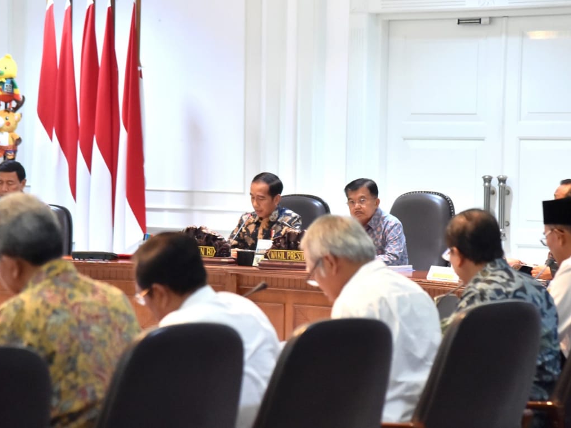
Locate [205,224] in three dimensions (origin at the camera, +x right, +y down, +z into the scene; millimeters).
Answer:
(-533, 67, 12447)

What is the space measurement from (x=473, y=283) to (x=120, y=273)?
12.3 feet

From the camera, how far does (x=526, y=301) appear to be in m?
4.47

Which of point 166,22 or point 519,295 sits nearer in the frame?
point 519,295

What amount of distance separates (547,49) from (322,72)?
4.94 feet

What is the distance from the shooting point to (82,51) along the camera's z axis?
1213 centimetres

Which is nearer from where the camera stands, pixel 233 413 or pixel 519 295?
pixel 233 413

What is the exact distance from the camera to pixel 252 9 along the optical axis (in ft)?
40.0

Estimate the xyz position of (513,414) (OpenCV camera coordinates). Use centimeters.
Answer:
(57, 50, 459)

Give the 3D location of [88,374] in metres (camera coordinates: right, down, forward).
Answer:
(-0.39, 0.32, 3.65)

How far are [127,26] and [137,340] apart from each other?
975 cm

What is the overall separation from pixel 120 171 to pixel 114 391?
28.9 ft

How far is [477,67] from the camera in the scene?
11.7m

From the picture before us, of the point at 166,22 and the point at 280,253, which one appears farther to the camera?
the point at 166,22

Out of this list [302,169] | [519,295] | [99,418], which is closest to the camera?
[99,418]

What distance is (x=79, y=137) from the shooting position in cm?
1199

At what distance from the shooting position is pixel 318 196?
11725 mm

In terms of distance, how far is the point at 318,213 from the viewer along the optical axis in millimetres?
10295

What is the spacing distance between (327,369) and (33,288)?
62cm

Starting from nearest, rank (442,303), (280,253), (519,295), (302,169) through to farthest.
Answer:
(519,295)
(442,303)
(280,253)
(302,169)

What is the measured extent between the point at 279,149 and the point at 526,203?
1.65 metres

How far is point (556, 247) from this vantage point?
20.8 ft

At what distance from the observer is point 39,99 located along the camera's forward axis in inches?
481
